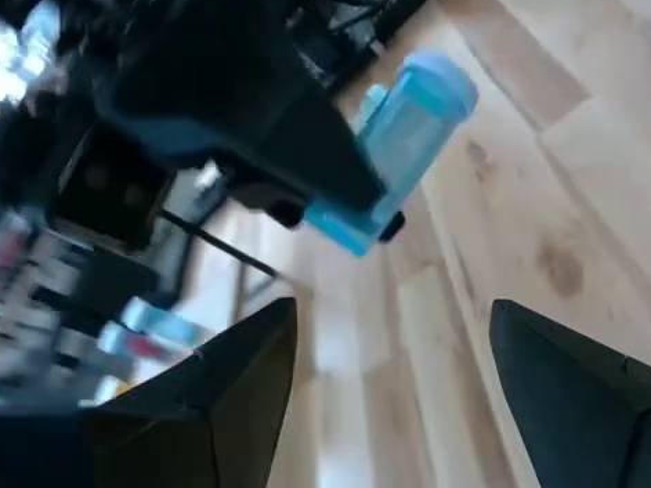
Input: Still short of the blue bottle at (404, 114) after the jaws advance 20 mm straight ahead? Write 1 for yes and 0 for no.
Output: 1
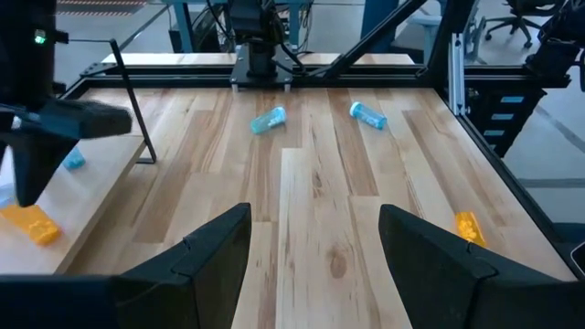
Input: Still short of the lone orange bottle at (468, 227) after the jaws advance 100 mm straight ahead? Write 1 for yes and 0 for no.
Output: 1
